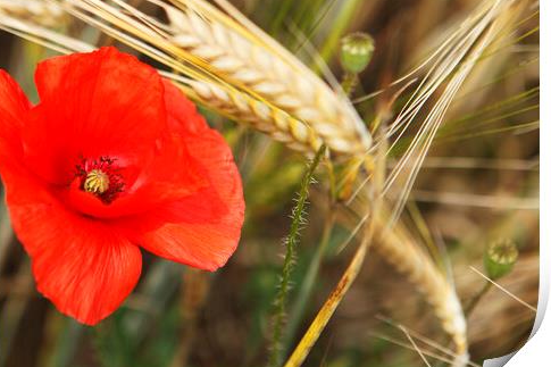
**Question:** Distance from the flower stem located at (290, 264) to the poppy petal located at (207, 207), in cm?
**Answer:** 2.6 cm.

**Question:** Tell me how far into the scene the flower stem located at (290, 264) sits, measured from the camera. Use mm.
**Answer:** 311 mm.

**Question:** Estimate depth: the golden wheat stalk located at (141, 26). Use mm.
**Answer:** 314 mm.

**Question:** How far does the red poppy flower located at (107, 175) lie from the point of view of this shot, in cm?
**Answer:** 31.0 cm.

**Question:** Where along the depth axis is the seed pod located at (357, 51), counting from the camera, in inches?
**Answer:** 12.3 in.

